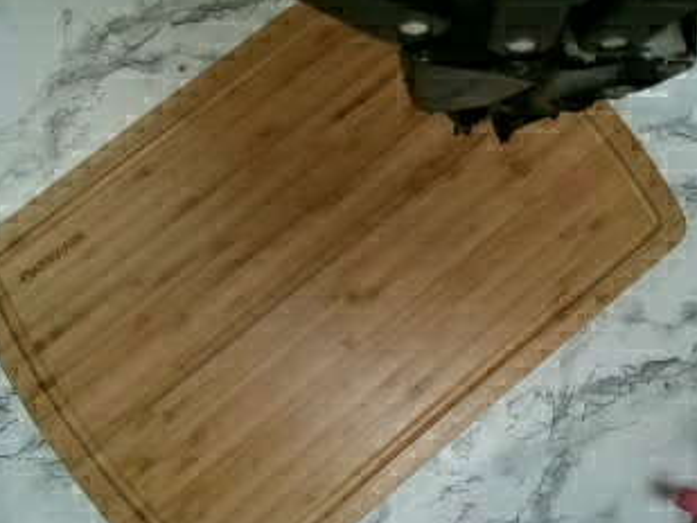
[request] Checking: how far is the cutting board at (325,282) from my camera right now? I need it in centimetres. Reply in plain English.
[reply] Roughly 45.5 centimetres from the viewpoint.
[request] Please tell me the depth of the spot at pixel (294,285) as seen from the camera. I need it in centimetres. Reply in plain English.
[reply] Roughly 45.5 centimetres from the viewpoint.
[request] What's the camera depth reading for the spot at pixel (204,224)? I need it in centimetres. Reply in plain English.
[reply] Depth: 46.3 centimetres.
[request] Tell me the distance between the camera and the spot at pixel (66,111). I need it in centimetres. Reply in plain English.
[reply] About 49.6 centimetres.
[request] Say how far the spot at pixel (131,125) is from the cutting board at (325,282). I need it in centimetres. Reply in plain English.
[reply] Close to 17.7 centimetres.
[request] Based on this photo, what's the distance between the spot at pixel (605,343) and the spot at pixel (294,285)? I need it in centimetres. Reply in plain English.
[reply] Approximately 21.1 centimetres.
[request] distance camera the spot at pixel (454,167)
I need it in centimetres. Reply in plain English.
[reply] Estimated at 46.5 centimetres.
[request] For this image, determine the depth of the spot at pixel (605,343). I need it in centimetres. Reply in plain English.
[reply] About 46.4 centimetres from the camera.
